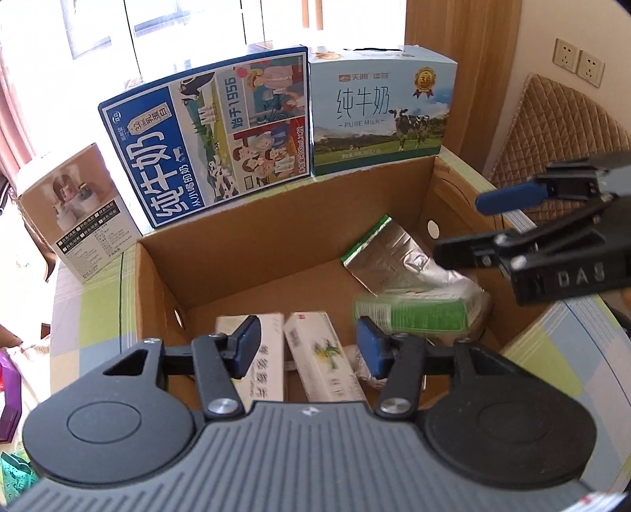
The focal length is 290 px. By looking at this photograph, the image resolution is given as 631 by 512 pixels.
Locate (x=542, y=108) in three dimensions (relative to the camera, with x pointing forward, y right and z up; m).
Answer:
(0.593, 0.673, 0.421)

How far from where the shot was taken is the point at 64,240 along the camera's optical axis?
284 millimetres

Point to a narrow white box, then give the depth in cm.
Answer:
(322, 360), 22.6 cm

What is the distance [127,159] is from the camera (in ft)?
1.009

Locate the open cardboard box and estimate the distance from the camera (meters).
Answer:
(276, 225), 0.288 meters

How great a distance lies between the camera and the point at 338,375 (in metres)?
0.216

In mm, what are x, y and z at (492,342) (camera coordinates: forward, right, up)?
(284, 207, -107)

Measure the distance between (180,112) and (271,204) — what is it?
0.601ft

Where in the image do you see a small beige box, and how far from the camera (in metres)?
[79, 213], 0.289 metres

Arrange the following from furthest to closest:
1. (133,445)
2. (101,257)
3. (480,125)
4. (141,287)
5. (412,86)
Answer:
(480,125), (412,86), (101,257), (141,287), (133,445)

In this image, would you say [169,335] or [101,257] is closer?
[169,335]

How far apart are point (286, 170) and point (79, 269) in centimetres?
36.1

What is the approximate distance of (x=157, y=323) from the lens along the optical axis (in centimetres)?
20.2

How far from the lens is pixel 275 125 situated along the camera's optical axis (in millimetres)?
389

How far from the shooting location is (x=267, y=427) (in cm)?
5.2

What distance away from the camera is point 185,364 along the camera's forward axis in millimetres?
85

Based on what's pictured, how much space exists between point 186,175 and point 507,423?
419 millimetres

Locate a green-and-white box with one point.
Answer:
[414, 313]

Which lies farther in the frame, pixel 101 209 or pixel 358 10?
pixel 358 10

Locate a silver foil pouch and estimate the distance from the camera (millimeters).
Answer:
(394, 260), 311 millimeters

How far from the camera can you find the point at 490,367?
7.7cm

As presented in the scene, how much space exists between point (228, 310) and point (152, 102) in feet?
0.872

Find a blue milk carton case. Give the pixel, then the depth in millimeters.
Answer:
[213, 142], 361 millimeters
